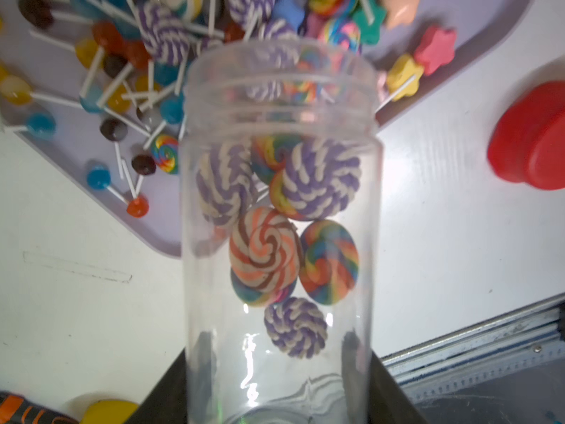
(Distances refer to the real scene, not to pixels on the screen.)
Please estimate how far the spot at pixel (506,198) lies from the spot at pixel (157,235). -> Around 12.3 in
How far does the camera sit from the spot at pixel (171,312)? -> Around 9.9 in
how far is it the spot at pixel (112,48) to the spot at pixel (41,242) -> Around 6.7 in
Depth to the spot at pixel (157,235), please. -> Around 8.2 in
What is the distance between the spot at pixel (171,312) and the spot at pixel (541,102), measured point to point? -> Around 14.0 in
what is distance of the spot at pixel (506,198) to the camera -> Around 8.5 in
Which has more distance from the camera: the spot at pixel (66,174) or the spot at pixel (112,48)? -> The spot at pixel (66,174)
